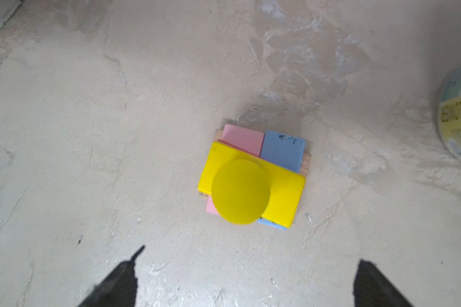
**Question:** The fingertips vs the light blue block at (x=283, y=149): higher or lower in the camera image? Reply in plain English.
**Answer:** In the camera image, the fingertips appear lower than the light blue block at (x=283, y=149).

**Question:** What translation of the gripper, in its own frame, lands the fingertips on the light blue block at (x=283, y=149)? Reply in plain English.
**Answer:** It's 2.9 cm right, 2.6 cm down and 11.4 cm forward in the gripper's frame.

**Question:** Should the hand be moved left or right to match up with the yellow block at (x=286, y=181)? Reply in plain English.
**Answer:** Easy: right.

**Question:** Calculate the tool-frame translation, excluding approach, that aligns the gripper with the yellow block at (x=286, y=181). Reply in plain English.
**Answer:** The sideways and vertical offset from the gripper's axis to the yellow block at (x=286, y=181) is 2.6 cm right and 2.5 cm down.

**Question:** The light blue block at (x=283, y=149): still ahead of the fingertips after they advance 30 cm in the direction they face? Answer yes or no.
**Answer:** no

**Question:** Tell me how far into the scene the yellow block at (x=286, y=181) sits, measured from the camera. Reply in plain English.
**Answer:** Somewhere near 17.6 cm.

